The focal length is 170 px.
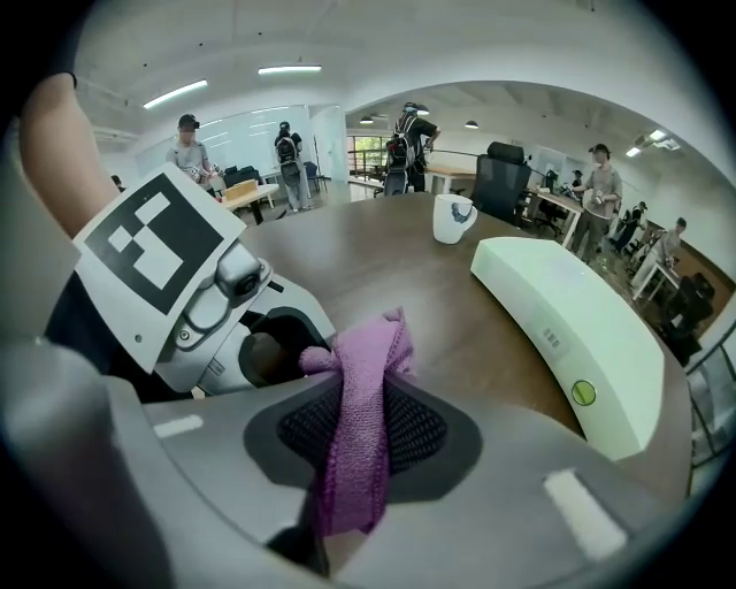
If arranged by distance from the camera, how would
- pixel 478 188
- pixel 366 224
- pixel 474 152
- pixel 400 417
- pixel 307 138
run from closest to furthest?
pixel 400 417, pixel 366 224, pixel 478 188, pixel 474 152, pixel 307 138

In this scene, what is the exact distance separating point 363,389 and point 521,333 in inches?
9.10

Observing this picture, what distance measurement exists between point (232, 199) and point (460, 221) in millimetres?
1770

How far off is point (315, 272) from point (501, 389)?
313 mm

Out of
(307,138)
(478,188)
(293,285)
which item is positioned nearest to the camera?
(293,285)

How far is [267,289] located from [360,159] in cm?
588.6

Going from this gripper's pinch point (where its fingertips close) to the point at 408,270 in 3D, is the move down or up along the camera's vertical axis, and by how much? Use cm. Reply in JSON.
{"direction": "up", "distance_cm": 8.1}

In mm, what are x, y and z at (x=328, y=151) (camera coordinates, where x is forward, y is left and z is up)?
(4469, 1219, 4157)

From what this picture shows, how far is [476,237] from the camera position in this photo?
394mm

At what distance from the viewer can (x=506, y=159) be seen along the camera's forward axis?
44.42 inches

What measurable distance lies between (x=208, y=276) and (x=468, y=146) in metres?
4.936

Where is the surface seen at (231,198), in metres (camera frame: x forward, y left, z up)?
(1.199, 1.199, 0.779)

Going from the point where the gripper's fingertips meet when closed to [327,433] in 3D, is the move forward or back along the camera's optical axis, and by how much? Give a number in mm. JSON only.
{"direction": "back", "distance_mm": 25}

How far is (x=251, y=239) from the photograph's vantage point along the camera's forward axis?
43.1cm

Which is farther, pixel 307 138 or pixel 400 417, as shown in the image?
pixel 307 138

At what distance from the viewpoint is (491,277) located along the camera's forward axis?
0.233 meters

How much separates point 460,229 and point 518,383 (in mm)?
303

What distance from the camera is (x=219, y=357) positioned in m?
0.084

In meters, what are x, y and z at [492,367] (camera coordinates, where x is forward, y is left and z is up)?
(0.158, -0.138, -0.089)

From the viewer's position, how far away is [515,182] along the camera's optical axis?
3.784ft

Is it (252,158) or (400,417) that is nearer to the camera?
(400,417)

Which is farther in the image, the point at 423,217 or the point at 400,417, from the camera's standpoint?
the point at 423,217

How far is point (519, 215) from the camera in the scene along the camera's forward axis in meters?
1.271

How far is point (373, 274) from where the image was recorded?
0.954ft

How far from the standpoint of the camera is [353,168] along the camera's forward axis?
4.821m

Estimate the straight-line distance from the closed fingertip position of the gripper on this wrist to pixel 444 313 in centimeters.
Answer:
16.0

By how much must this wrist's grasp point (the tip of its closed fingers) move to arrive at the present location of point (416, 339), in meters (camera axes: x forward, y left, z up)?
(0.088, -0.064, -0.009)
